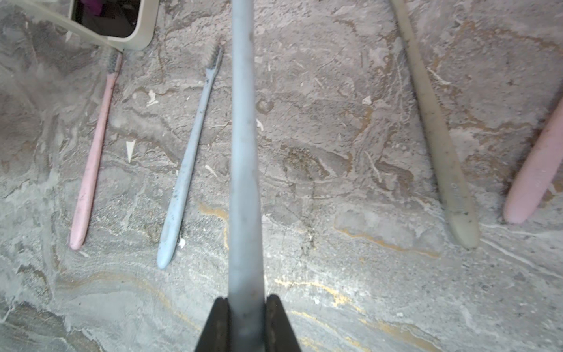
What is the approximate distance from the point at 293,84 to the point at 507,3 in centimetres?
14.2

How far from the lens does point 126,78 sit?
0.233 metres

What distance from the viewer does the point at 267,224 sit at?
8.57 inches

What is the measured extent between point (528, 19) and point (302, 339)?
0.841 ft

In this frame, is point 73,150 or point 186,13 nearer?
point 186,13

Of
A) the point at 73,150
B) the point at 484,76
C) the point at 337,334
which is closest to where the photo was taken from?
the point at 484,76

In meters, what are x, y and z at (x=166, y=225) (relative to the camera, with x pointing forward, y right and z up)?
(0.224, -0.103, -0.041)

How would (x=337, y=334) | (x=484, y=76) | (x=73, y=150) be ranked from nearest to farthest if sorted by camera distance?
(x=484, y=76) < (x=337, y=334) < (x=73, y=150)

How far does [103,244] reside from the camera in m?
0.246

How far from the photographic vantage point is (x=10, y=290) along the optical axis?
27.2 cm

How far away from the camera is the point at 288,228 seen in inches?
8.47

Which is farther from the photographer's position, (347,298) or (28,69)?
(28,69)

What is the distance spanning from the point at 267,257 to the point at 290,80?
0.134 meters

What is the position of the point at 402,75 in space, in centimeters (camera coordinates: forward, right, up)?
(19.6, 8.4, 6.7)

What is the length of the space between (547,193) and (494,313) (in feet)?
0.260

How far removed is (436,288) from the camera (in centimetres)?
20.1

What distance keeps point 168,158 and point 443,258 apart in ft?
0.739

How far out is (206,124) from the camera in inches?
8.71

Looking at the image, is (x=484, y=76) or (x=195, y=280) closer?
(x=484, y=76)

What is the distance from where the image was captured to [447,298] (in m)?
0.201

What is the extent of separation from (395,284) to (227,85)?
7.53 inches

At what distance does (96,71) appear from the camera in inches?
9.36

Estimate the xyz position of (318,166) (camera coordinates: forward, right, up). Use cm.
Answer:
(20.9, 2.6, 0.7)
